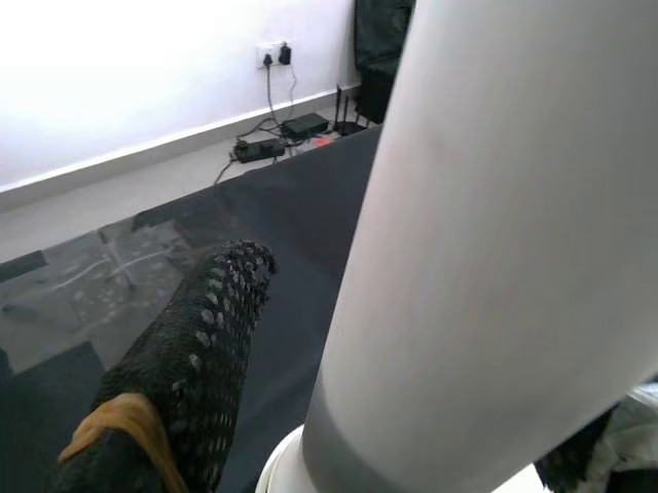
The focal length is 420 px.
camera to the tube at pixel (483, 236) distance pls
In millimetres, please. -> 56
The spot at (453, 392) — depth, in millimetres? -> 64
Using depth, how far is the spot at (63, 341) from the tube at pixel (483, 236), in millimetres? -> 221
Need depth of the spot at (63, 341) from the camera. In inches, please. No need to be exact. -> 8
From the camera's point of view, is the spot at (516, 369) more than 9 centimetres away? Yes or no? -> no
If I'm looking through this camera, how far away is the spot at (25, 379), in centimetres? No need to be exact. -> 19
